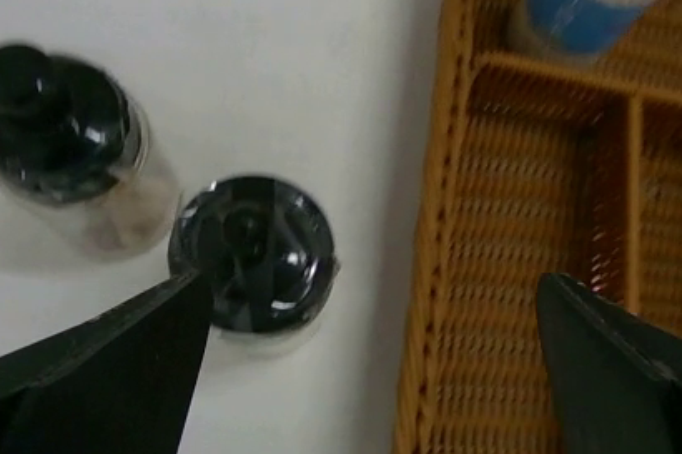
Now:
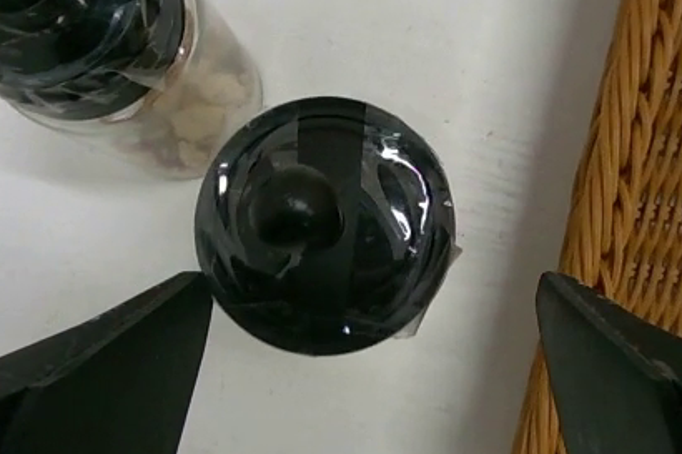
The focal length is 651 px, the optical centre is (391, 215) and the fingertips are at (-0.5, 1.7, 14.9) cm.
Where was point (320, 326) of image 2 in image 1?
[257, 314]
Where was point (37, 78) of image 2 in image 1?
[50, 174]
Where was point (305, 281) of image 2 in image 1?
[244, 286]
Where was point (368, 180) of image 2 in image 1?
[280, 221]
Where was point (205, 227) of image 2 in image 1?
[176, 258]
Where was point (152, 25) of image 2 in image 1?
[126, 138]
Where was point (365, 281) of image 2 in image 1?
[282, 284]
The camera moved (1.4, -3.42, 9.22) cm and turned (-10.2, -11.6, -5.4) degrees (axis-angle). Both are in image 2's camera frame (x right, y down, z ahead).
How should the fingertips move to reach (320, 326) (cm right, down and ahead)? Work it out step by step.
Same point in image 1: (257, 314)
Lens distortion: small
Without the rotation = (257, 314) rotated by (10.2, 11.6, 5.4) degrees = (388, 190)
Parallax in y = 190 - 326 = -136 px
Pixels from centre = 190 - 215 = -25 px
Depth = (focal length * move down - pixels from centre * move ahead) / parallax = (651 * (-3.42) - (-25) * 9.22) / (-136) = (-2226.42 - (-230.5)) / (-136) = -1995.92 / (-136) = 14.7 cm
Right of the camera = (x - centre x) * depth / focal length = (320 - 391) * 14.7 / 651 = -1.6 cm
Down from the camera = (y - centre y) * depth / focal length = (326 - 215) * 14.7 / 651 = 2.5 cm
Offset = (right, down, depth) - fingertips = (-1.6, 2.5, 14.7) - (-0.5, 1.7, 14.9) = (-1.1, 0.8, -0.2) cm
Between the fingers? yes
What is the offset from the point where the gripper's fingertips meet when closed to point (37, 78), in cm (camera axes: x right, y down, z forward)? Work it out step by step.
Same point in image 1: (50, 174)
Lens distortion: small
Without the rotation = (50, 174) rotated by (10.2, 11.6, 5.4) degrees = (207, 38)
Parallax in x = 207 - 37 = 170 px
Pixels from centre = 207 - 391 = -184 px
Depth = (focal length * move right - pixels from centre * move ahead) / parallax = (651 * 1.4 - (-184) * 9.22) / 170 = (911.4 - (-1696.48)) / 170 = 2607.88 / 170 = 15.3 cm
Right of the camera = (x - centre x) * depth / focal length = (37 - 391) * 15.3 / 651 = -8.3 cm
Down from the camera = (y - centre y) * depth / focal length = (78 - 215) * 15.3 / 651 = -3.2 cm
Offset = (right, down, depth) - fingertips = (-8.3, -3.2, 15.3) - (-0.5, 1.7, 14.9) = (-7.8, -4.9, 0.4) cm
Between the fingers? no
